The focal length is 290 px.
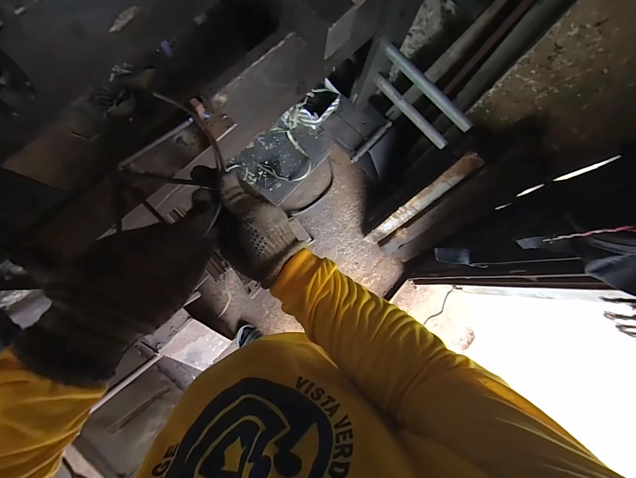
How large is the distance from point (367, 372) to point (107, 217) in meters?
0.335

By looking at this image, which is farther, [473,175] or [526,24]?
[473,175]

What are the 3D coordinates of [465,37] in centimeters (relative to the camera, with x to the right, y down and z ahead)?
(39.6, -54.0, 77.2)

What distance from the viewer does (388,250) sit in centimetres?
129.6

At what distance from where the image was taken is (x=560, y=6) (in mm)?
563

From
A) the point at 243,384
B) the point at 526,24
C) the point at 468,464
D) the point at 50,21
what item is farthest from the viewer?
the point at 526,24

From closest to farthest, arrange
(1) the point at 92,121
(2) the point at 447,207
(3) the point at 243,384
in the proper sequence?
(3) the point at 243,384 → (2) the point at 447,207 → (1) the point at 92,121

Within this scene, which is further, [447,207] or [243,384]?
[447,207]

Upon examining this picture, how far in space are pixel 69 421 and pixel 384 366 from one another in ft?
0.873

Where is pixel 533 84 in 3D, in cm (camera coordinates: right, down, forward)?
(49.1, -35.2, 65.6)

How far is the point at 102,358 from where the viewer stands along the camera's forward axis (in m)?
0.225

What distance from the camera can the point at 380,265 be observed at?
132.5 cm

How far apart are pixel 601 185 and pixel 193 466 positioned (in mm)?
692

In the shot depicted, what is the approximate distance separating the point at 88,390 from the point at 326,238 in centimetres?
112.9

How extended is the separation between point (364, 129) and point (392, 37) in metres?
0.348

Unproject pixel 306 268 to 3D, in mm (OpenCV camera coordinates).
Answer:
(-13, 33, 320)

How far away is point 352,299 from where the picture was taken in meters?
0.317

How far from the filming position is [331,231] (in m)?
1.331

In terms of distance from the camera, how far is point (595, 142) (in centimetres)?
67.3

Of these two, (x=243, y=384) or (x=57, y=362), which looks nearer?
(x=57, y=362)

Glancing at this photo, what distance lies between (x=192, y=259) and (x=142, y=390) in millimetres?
1131

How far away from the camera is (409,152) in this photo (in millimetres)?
1207

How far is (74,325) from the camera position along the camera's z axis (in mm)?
219
